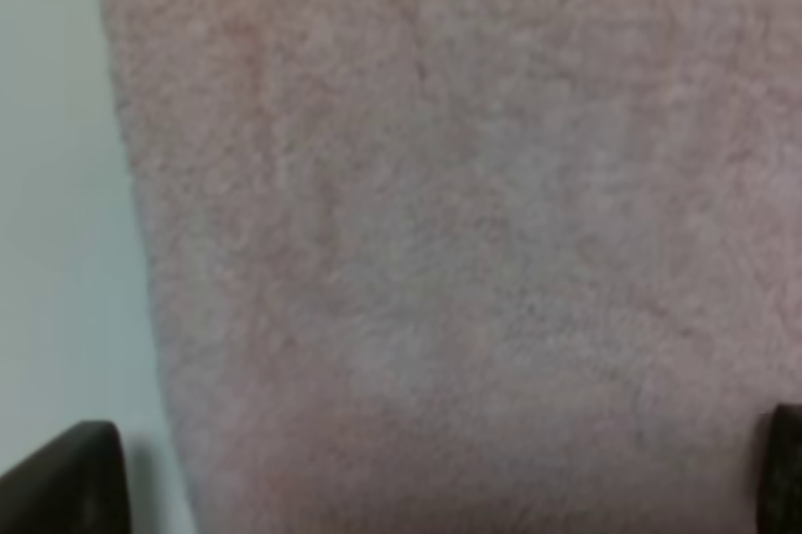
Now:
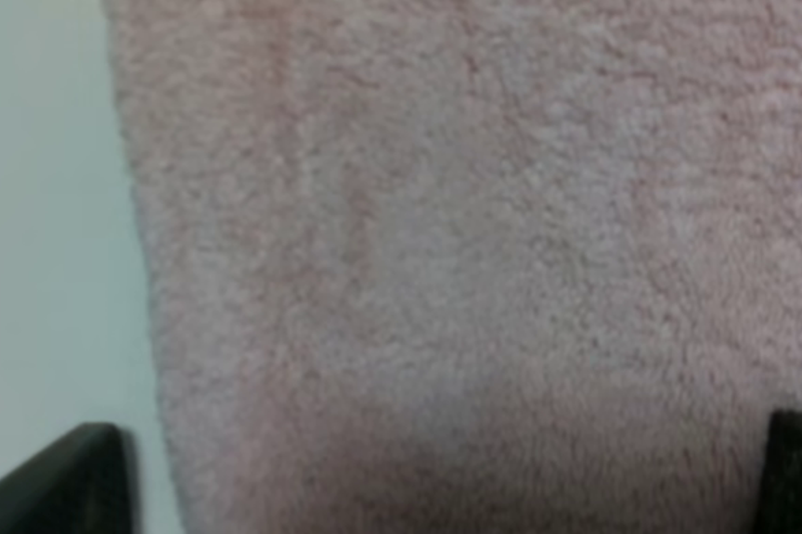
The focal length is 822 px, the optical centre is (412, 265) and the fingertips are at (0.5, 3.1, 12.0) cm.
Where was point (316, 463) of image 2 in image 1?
[296, 418]
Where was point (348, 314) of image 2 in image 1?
[320, 288]
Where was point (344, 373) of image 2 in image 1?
[317, 341]
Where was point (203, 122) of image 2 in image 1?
[191, 125]
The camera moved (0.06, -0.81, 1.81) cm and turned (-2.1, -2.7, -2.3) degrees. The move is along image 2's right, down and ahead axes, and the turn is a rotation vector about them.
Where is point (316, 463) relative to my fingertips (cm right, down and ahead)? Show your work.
Same point in image 1: (296, 418)
Lens distortion: small
With the camera's turn undone = (296, 418) rotated by (2.1, 2.7, 2.3) degrees = (330, 382)
Shift in y = 382 − 463 = -81 px
Pixels from centre = 382 − 265 = 117 px
Depth = (focal length × move down − pixels from centre × move ahead) ÷ shift = (822 × (-0.81) − 117 × 1.81) ÷ (-81) = (-665.82 − 211.77) ÷ (-81) = -877.59 ÷ (-81) = 10.8 cm
Right of the camera = (x − centre x) × depth ÷ focal length = (316 − 412) × 10.8 ÷ 822 = -1.3 cm
Down from the camera = (y − centre y) × depth ÷ focal length = (463 − 265) × 10.8 ÷ 822 = 2.6 cm
From the fingertips = (right, down, depth) − fingertips = (-1.3, 2.6, 10.8) − (0.5, 3.1, 12.0) = (-1.8, -0.5, -1.2) cm
Between the fingers? yes
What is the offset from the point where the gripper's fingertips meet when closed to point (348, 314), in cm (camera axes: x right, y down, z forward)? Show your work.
Same point in image 1: (320, 288)
Lens distortion: small
With the camera's turn undone = (320, 288) rotated by (2.1, 2.7, 2.3) degrees = (359, 255)
Shift in y = 255 − 314 = -59 px
Pixels from centre = 255 − 265 = -10 px
Depth = (focal length × move down − pixels from centre × move ahead) ÷ shift = (822 × (-0.81) − (-10) × 1.81) ÷ (-59) = (-665.82 − (-18.1)) ÷ (-59) = -647.72 ÷ (-59) = 11.0 cm
Right of the camera = (x − centre x) × depth ÷ focal length = (348 − 412) × 11.0 ÷ 822 = -0.9 cm
Down from the camera = (y − centre y) × depth ÷ focal length = (314 − 265) × 11.0 ÷ 822 = 0.7 cm
From the fingertips = (right, down, depth) − fingertips = (-0.9, 0.7, 11.0) − (0.5, 3.1, 12.0) = (-1.4, -2.4, -1.0) cm
Between the fingers? no
